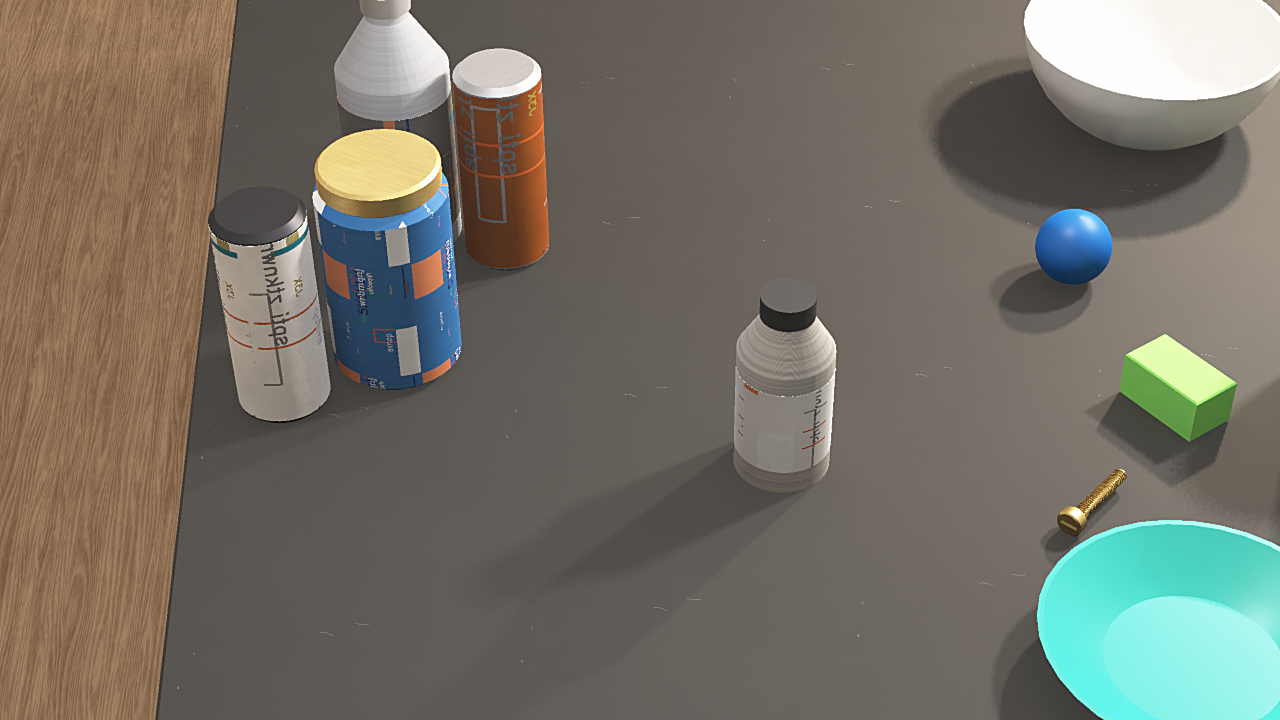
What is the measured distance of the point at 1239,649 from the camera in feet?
3.41

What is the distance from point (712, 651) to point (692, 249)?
0.34m

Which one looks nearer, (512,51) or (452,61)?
(512,51)

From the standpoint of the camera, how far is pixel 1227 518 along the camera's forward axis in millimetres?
1119

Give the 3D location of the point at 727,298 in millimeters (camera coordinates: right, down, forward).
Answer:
(54, -38, 1274)

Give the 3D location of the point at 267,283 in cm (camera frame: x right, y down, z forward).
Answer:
(-20.2, -4.1, 111.9)

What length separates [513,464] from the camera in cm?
115.8

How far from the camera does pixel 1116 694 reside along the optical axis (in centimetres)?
101.5

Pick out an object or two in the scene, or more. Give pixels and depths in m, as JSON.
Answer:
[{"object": "can", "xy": [502, 158], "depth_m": 1.240}]

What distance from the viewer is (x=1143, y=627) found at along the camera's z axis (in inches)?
41.43

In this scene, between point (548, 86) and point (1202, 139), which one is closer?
point (1202, 139)

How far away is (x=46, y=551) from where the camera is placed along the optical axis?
212.3 centimetres

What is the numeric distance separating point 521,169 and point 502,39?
29.5 cm

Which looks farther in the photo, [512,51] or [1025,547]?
[512,51]

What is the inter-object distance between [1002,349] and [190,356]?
4.427 ft

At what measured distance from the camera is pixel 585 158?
1.40 m

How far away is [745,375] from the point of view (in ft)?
3.61

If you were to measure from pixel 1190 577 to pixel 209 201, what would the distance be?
5.808 ft
